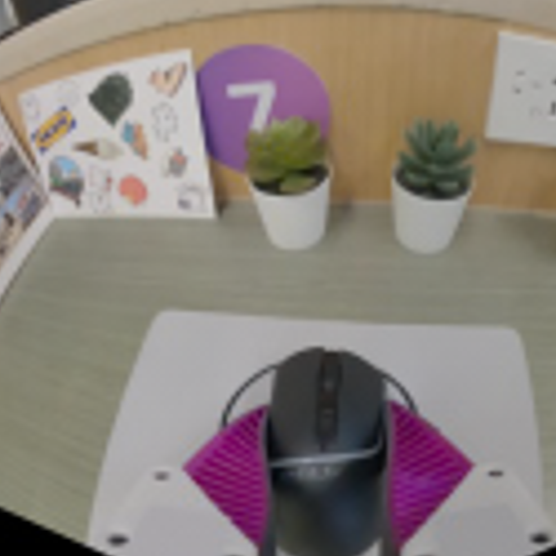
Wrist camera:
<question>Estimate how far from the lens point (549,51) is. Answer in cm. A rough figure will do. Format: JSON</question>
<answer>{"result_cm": 18}</answer>
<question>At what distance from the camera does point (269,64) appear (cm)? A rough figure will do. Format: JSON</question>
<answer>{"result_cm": 25}</answer>
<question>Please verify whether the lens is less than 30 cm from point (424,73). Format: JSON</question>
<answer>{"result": true}</answer>
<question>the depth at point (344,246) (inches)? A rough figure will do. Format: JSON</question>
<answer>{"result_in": 12}</answer>
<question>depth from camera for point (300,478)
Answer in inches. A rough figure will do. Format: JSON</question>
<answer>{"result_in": 4}</answer>
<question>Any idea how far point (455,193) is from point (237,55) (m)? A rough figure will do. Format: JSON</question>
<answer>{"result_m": 0.18}</answer>
